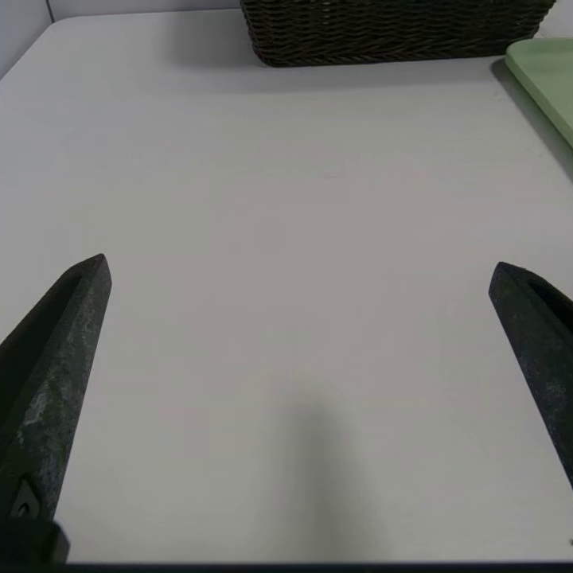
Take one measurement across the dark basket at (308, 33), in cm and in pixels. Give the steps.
Physical size ≈ 23.3 cm
Edge pixels: (249, 33), (535, 33)
Size in the image = 535 − 249 = 286 px
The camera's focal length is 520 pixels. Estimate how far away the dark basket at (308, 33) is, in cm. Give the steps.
Distance = focal length × physical size / size in the image = 520 × 23.3 / 286 = 42.4 cm
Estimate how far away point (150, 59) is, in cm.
46.9
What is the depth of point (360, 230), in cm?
27.6
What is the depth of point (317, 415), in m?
0.197
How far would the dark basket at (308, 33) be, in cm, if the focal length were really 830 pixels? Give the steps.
Distance = focal length × physical size / size in the image = 830 × 23.3 / 286 = 67.6 cm
